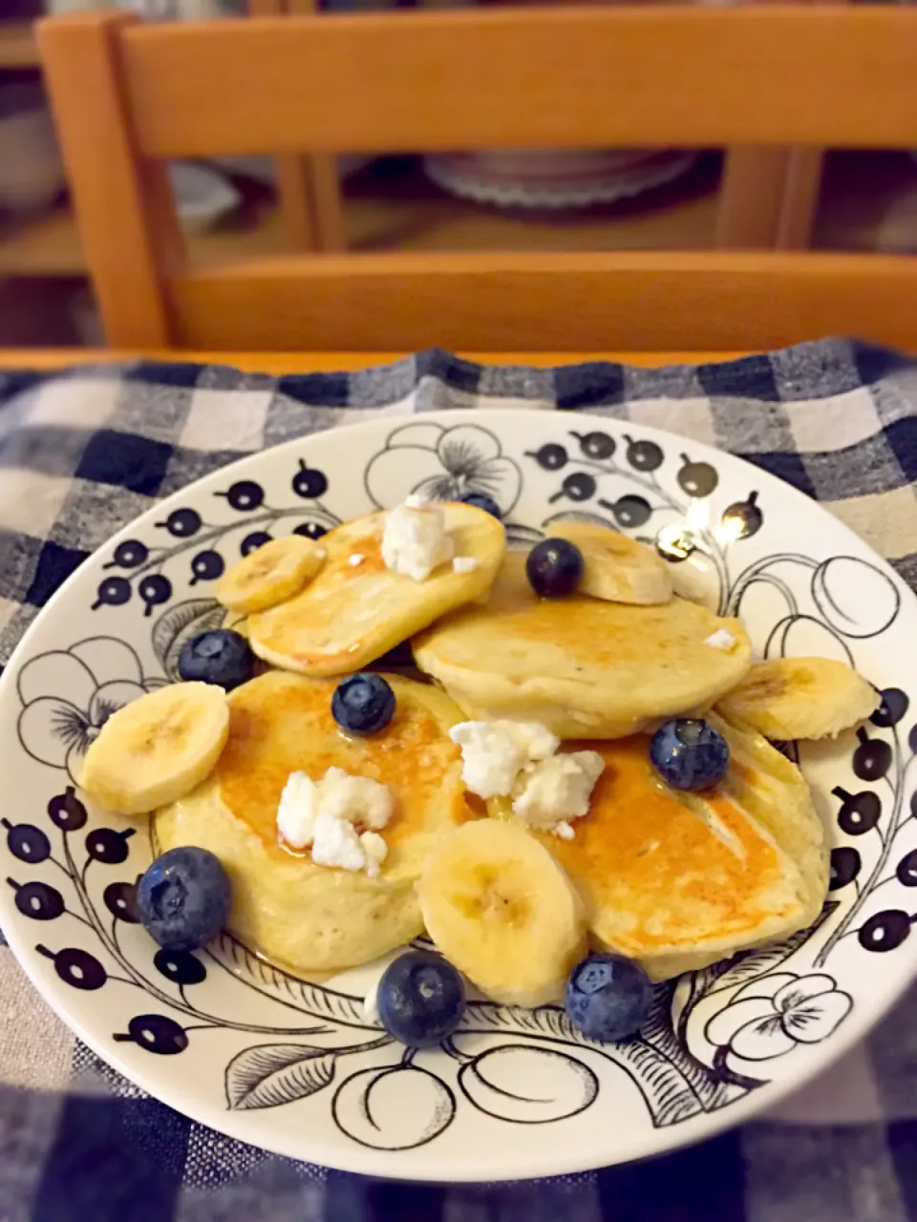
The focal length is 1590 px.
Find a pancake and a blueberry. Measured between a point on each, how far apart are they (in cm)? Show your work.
Pancake: at (581, 660), depth ≈ 39.2 cm
Blueberry: at (183, 898), depth ≈ 36.8 cm
Offset in the image plane ≈ 10.8 cm
Depth offset = 39.2 - 36.8 = 2.4 cm
Distance = sqrt(offset in the image plane^2 + depth offset^2) = sqrt(10.8^2 + 2.4^2) = 11.1 cm
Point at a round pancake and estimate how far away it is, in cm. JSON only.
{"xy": [695, 855], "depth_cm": 37.2}
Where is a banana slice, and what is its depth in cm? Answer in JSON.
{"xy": [502, 912], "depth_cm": 36.1}
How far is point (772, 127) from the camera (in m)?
0.518
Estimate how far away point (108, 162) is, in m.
0.551
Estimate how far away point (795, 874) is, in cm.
36.7
